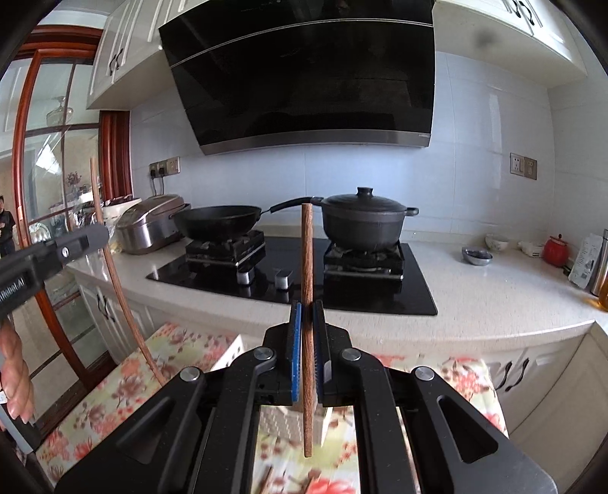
Would you say pixel (x=237, y=278) is behind pixel (x=170, y=83), depth-wise, from the camera's view?
no
How far off is pixel (x=391, y=267) from whoever took this picture? I need it in cm. No need to be exact. Number only.
57
From the camera, how far is pixel (x=162, y=165)? I need it in cm. No need to be exact. Number only.
106
I need to know which of pixel (x=295, y=102) and pixel (x=205, y=181) is farther from the camera.
pixel (x=205, y=181)
please estimate depth for pixel (x=355, y=97)
I need it in cm. No need to be exact. Number only.
62
I'm wondering how far pixel (x=237, y=278) is from pixel (x=355, y=97). I need it in cm. No need to be exact. Number only.
65
Pixel (x=295, y=102) to pixel (x=391, y=267), how far? I need it in cm. No need to be exact. Number only.
60
